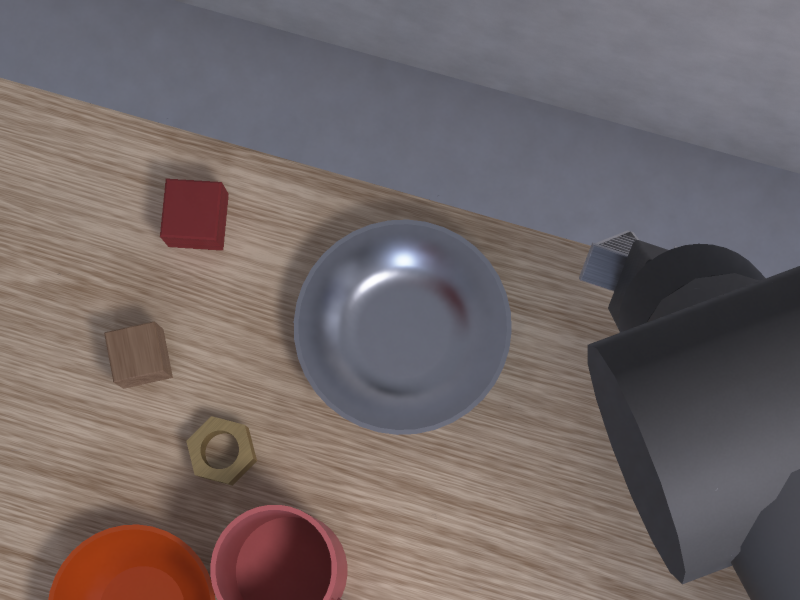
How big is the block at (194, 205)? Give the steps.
True span ≈ 4.5 cm
Edges: (191, 248), (197, 180)
Apparent span = √((197 − 191)² + (248 − 180)²) = 68 px
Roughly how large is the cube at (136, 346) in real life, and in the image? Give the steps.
True span ≈ 3.7 cm
Edges: (132, 326), (144, 383)
Apparent span = √((144 − 132)² + (383 − 326)²) = 58 px
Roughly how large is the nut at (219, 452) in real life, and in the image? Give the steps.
True span ≈ 4.3 cm
Edges: (197, 475), (246, 426)
Apparent span = √((246 − 197)² + (475 − 426)²) = 69 px
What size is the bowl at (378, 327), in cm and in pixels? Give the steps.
True span ≈ 13.7 cm
Edges: (294, 327), (511, 327)
Apparent span = 511 − 294 = 217 px
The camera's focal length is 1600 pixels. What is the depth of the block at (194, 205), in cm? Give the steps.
Depth = focal length × true span ÷ apparent span = 1600 × 4.5 ÷ 68 = 105.9 cm
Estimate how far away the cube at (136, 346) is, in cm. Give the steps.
Depth = focal length × true span ÷ apparent span = 1600 × 3.7 ÷ 58 = 102.1 cm
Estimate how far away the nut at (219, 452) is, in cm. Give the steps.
Depth = focal length × true span ÷ apparent span = 1600 × 4.3 ÷ 69 = 99.7 cm
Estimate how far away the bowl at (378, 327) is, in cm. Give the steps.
Depth = focal length × true span ÷ apparent span = 1600 × 13.7 ÷ 217 = 101.0 cm
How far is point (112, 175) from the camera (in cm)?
106.7
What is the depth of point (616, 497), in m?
1.017
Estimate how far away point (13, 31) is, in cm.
194.6
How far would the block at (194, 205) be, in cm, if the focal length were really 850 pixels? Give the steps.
Depth = focal length × true span ÷ apparent span = 850 × 4.5 ÷ 68 = 56.2 cm
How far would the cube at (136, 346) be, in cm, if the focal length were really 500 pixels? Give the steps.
Depth = focal length × true span ÷ apparent span = 500 × 3.7 ÷ 58 = 31.9 cm
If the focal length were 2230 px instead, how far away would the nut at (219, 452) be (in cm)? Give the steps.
Depth = focal length × true span ÷ apparent span = 2230 × 4.3 ÷ 69 = 139.0 cm
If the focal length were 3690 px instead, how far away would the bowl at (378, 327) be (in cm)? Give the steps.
Depth = focal length × true span ÷ apparent span = 3690 × 13.7 ÷ 217 = 233.0 cm
